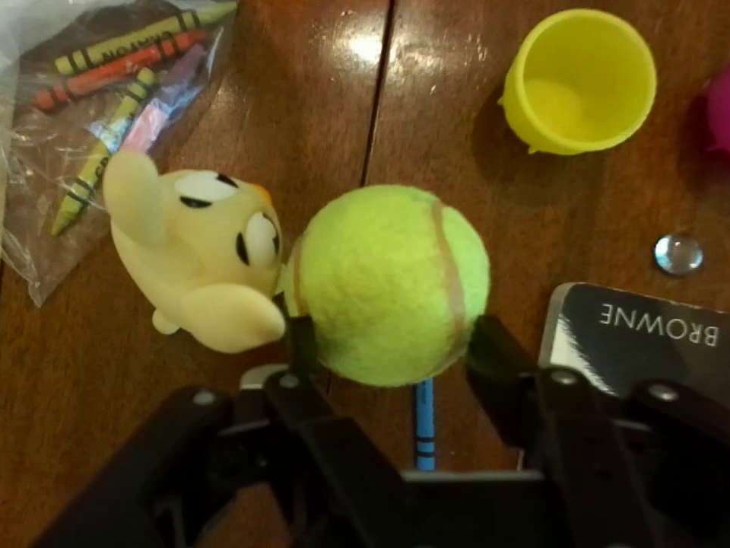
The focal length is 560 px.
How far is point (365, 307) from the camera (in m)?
0.15
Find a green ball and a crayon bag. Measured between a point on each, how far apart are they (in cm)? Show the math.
Green ball: pixel (392, 281), depth ≈ 14.7 cm
Crayon bag: pixel (55, 152), depth ≈ 24.5 cm
Gap across the image ≈ 14.2 cm
Depth gap = 24.5 - 14.7 = 9.8 cm
Distance = √(gap across the image² + depth gap²) = √(14.2² + 9.8²) = 17.3 cm
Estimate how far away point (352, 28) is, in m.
0.26
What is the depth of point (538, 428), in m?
0.11
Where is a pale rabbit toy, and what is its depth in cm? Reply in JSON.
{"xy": [198, 243], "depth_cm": 15.9}
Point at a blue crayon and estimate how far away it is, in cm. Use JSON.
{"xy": [425, 434], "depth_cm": 25.0}
